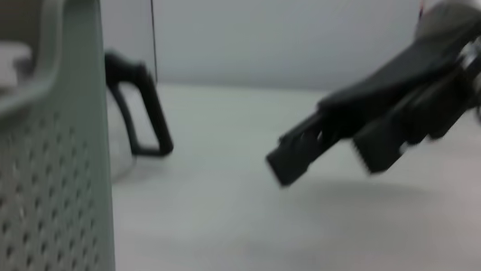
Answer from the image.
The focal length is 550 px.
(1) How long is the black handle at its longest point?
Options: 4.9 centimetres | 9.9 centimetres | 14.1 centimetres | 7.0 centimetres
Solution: 9.9 centimetres
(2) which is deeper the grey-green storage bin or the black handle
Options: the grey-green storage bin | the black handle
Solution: the black handle
